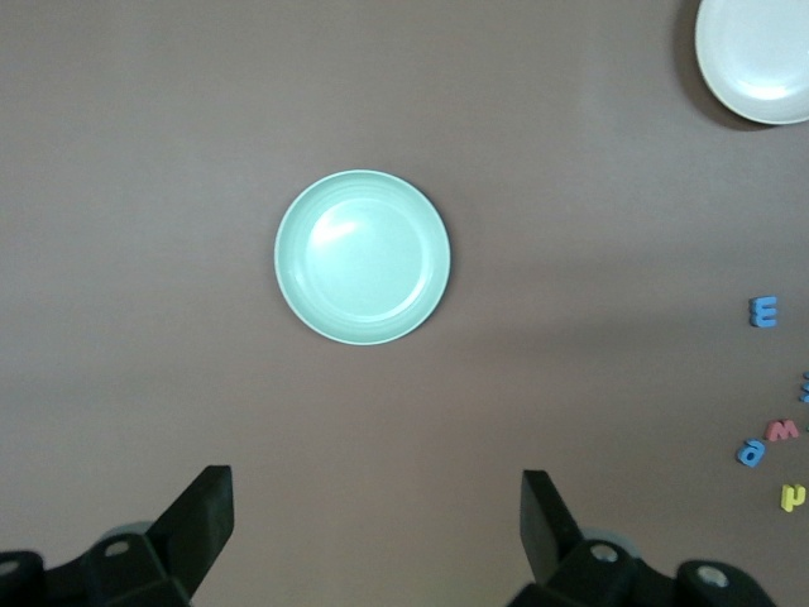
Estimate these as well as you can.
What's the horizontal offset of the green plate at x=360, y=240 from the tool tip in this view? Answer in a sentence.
That's 5 cm to the left.

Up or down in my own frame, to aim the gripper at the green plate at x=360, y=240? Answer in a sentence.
Shift up.

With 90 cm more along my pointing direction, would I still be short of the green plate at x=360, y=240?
No.

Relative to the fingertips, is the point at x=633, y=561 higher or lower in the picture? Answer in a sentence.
In the picture, the point at x=633, y=561 appears lower than the fingertips.

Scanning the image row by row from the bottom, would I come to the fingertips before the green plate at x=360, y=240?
Yes.

